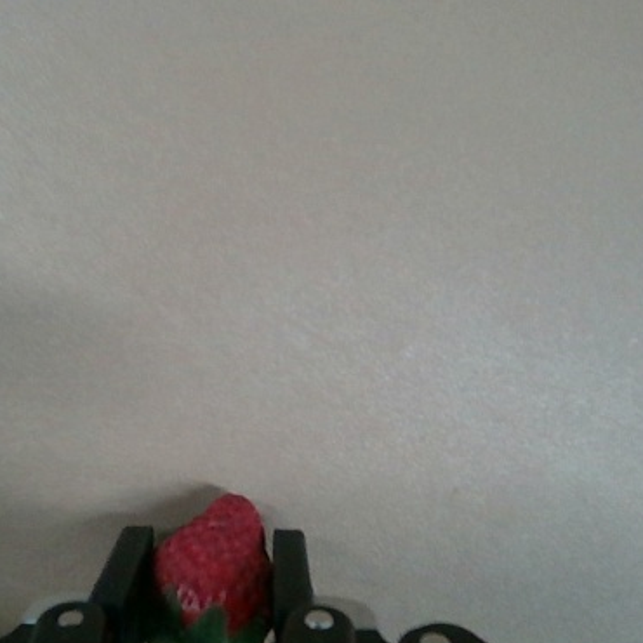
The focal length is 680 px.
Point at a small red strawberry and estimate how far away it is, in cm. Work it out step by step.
Pixel: (211, 565)
Opposite edges: (155, 574), (270, 581)
Span in pixels = sqrt((270 - 155)^2 + (581 - 574)^2) = 115 px
Physical span: about 2.4 cm
Distance = focal length * physical span / span in pixels = 680 * 2.4 / 115 = 14.2 cm
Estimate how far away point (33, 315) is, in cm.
16.2
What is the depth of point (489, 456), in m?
0.175
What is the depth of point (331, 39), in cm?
17.3
